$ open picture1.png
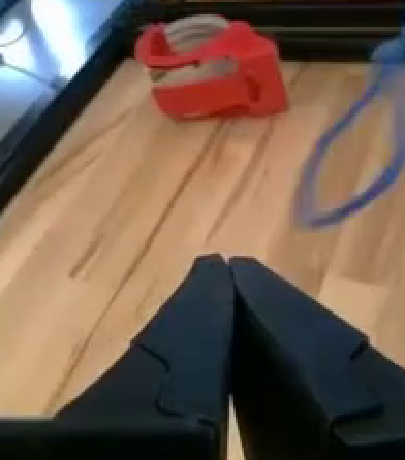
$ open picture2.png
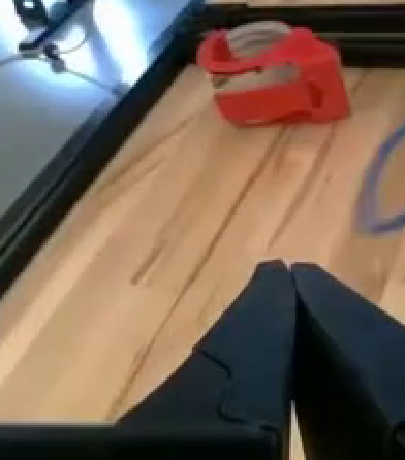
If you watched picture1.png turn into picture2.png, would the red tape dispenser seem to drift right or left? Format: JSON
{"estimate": "right"}
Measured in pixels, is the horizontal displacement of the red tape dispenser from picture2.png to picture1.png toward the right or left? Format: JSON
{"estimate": "left"}
